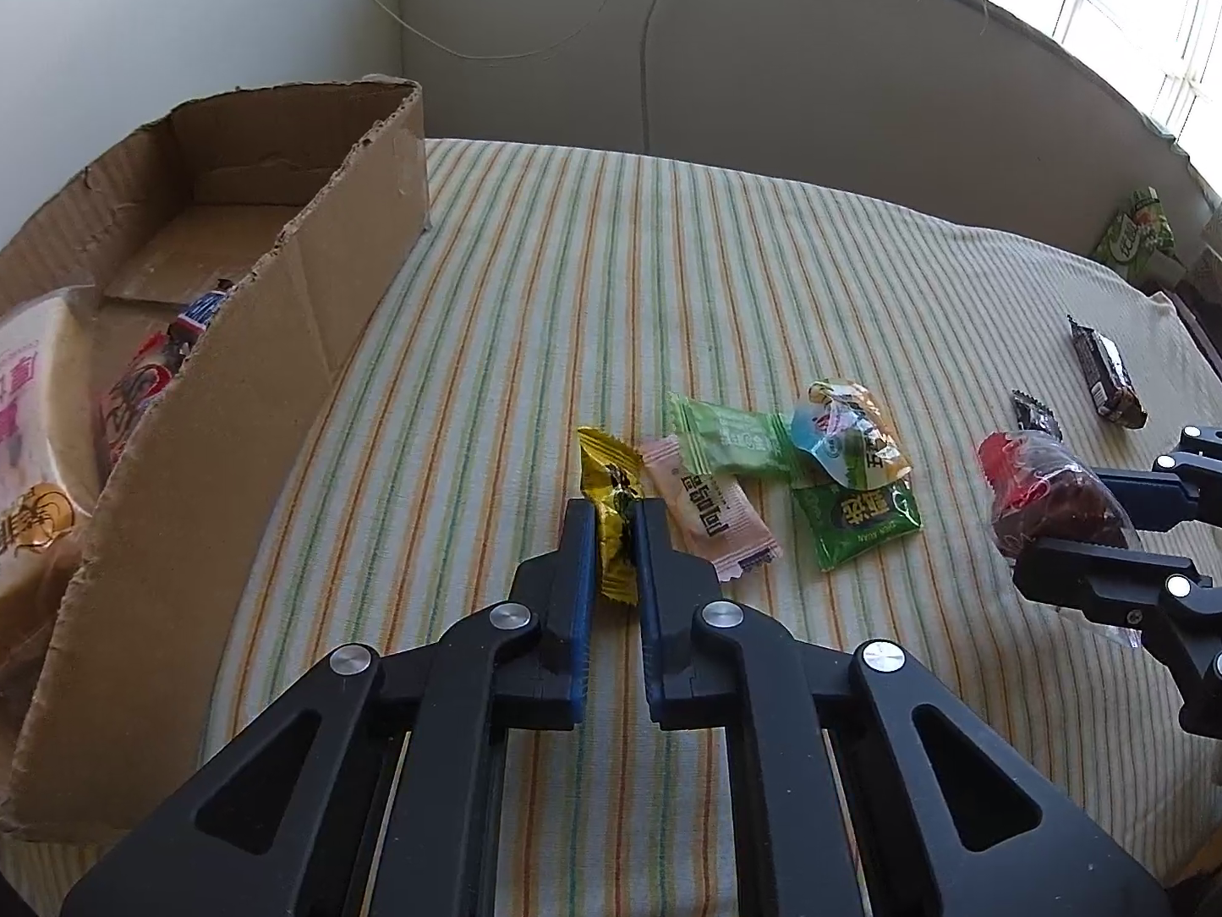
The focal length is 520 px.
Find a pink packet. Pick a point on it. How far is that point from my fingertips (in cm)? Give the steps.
Where the fingertips would meet: pixel (614, 517), depth ~ 13.1 cm
Pink packet: pixel (726, 530), depth ~ 12.8 cm
Ahead = object depth - fingertip depth = 12.8 - 13.1 = -0.3 cm
Right of the fingertips ~ 2.9 cm
Down from the fingertips ~ 0.4 cm
Straight-line distance = sqrt(ahead**2 + right**2 + down**2) = sqrt((-0.3)**2 + 2.9**2 + 0.4**2) = 2.9 cm
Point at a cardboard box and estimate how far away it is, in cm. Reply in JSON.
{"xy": [288, 191], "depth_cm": 19.8}
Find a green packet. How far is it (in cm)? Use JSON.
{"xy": [847, 519], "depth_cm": 13.2}
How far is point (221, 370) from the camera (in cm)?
8.3
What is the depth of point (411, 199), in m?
0.176
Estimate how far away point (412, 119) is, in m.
0.155
